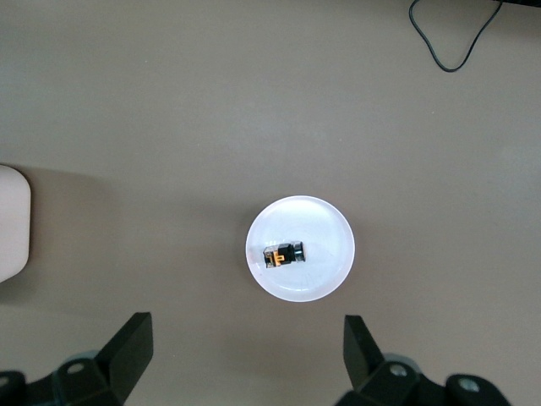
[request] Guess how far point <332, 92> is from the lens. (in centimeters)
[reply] Estimated at 54.5 centimeters.
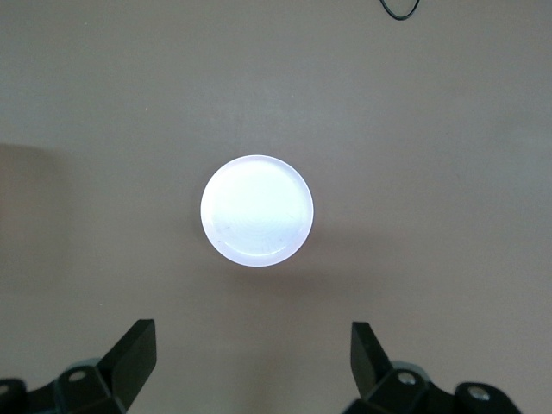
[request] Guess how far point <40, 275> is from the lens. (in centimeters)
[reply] Estimated at 58.0 centimeters.
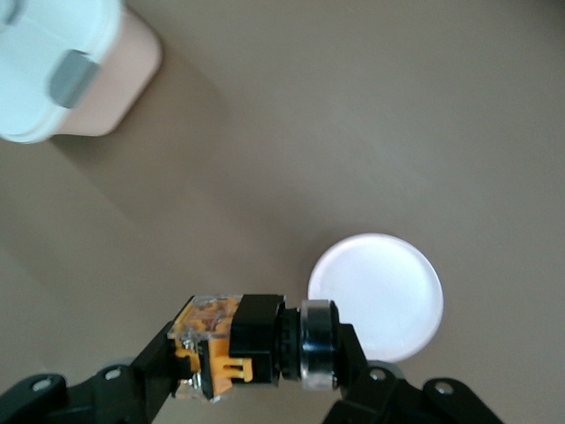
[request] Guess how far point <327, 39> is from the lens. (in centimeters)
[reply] Estimated at 48.3 centimeters.
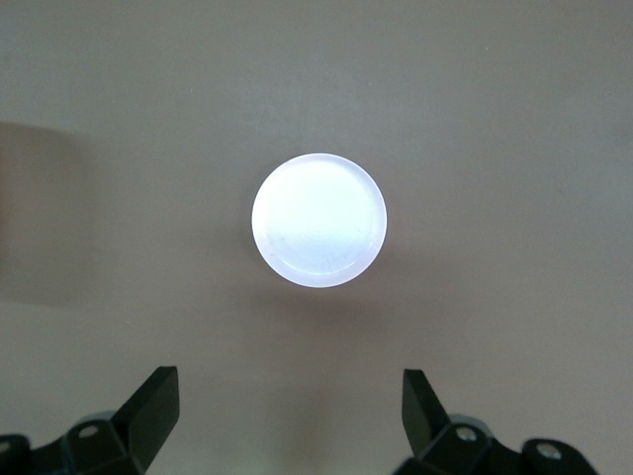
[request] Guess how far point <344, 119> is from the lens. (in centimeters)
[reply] Estimated at 52.1 centimeters.
